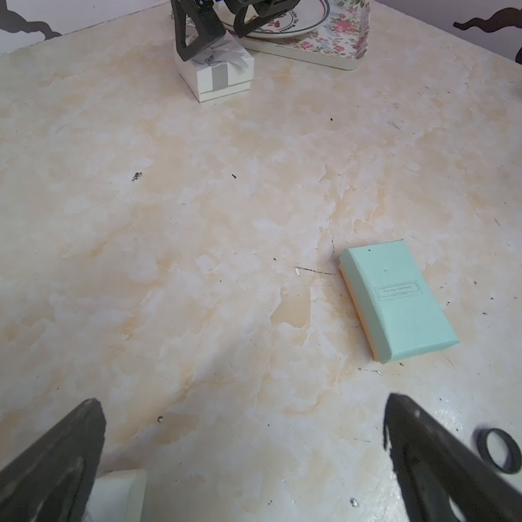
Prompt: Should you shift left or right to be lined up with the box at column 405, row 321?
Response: right

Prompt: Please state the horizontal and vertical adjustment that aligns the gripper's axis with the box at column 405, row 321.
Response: 11 centimetres right, 4 centimetres down

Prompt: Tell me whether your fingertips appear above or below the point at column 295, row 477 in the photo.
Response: above

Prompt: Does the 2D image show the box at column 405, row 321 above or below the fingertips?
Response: above

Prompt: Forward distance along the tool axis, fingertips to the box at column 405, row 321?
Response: 10 centimetres

